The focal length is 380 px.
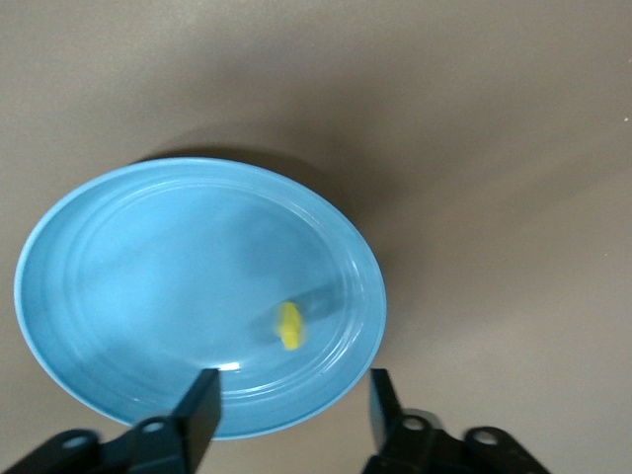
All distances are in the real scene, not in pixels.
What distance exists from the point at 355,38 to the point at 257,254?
122 mm

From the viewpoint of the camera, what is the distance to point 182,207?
0.656 feet

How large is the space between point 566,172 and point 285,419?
23.6cm

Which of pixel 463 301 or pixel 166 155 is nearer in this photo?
pixel 166 155

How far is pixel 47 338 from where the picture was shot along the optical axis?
21.1cm

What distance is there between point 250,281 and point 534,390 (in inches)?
9.87

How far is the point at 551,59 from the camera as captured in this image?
190 mm

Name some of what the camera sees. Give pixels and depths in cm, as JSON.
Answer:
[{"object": "blue plate", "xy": [118, 267], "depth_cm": 21.3}, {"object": "yellow letter", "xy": [290, 326], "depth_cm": 23.6}]

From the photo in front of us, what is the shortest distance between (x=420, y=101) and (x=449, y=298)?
13.1 cm

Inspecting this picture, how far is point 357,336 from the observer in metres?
0.240

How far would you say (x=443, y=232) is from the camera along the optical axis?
0.757 feet

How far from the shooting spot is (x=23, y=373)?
24.7 cm

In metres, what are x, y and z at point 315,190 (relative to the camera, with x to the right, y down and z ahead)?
(-0.002, -0.028, 0.209)

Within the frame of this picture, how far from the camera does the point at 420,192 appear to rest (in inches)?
8.53

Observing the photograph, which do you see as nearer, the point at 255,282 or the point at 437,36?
the point at 437,36

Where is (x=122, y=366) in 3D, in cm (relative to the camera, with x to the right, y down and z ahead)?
(-12.3, 7.9, 23.8)

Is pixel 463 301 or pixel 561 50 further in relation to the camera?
pixel 463 301

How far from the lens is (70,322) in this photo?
0.216m
